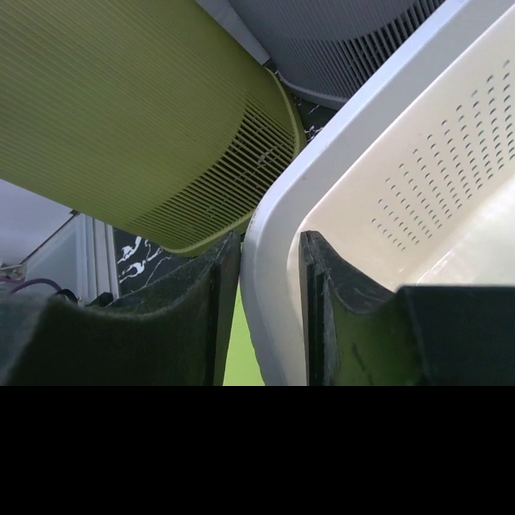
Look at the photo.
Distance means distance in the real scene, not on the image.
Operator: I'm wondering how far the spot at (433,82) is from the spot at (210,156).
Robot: 22.5 cm
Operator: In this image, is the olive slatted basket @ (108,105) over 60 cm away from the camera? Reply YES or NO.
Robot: NO
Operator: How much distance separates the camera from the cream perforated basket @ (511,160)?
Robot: 20.2 cm
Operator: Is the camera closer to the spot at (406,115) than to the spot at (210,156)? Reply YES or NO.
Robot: YES
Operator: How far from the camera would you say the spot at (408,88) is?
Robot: 13.5 cm
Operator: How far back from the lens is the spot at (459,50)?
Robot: 13.2 cm
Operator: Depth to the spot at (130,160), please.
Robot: 30.8 cm
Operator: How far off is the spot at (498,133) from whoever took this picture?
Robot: 17.7 cm
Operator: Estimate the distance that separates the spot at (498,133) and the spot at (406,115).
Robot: 7.5 cm
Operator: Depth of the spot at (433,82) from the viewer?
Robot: 13.8 cm
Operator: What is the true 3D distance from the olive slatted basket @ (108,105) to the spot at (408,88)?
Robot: 21.9 cm
